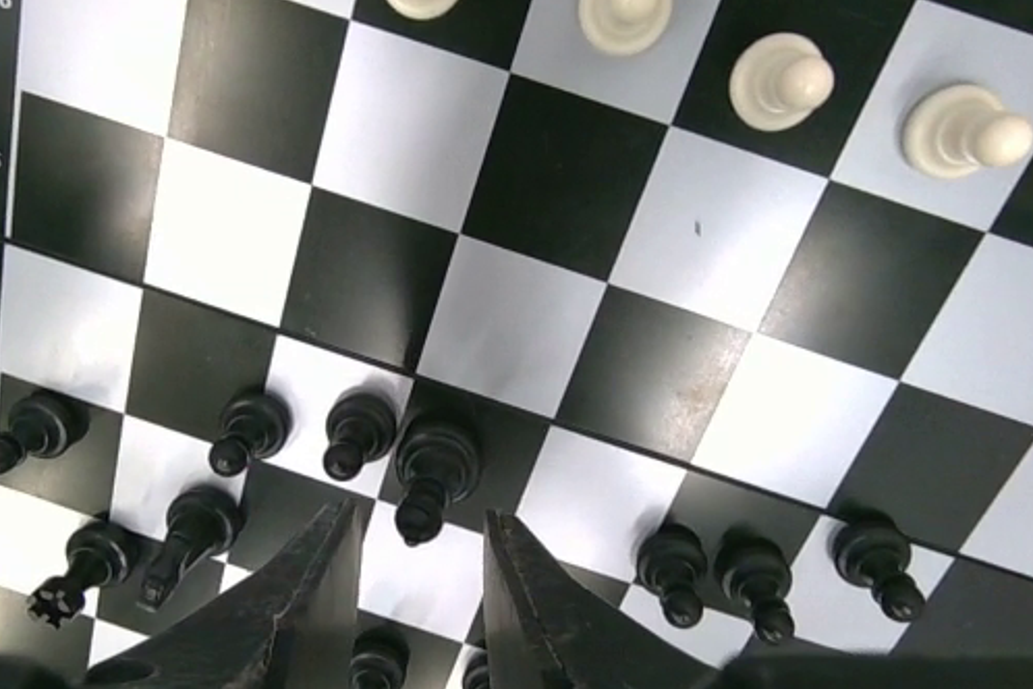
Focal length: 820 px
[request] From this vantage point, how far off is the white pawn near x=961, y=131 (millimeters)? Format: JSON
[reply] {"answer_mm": 133}
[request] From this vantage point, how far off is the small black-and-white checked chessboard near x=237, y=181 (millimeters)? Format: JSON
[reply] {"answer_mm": 165}
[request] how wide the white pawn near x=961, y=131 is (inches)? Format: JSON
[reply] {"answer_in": 0.8}
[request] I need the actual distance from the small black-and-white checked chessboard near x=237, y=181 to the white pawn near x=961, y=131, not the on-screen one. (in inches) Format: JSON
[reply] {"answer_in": 5.2}
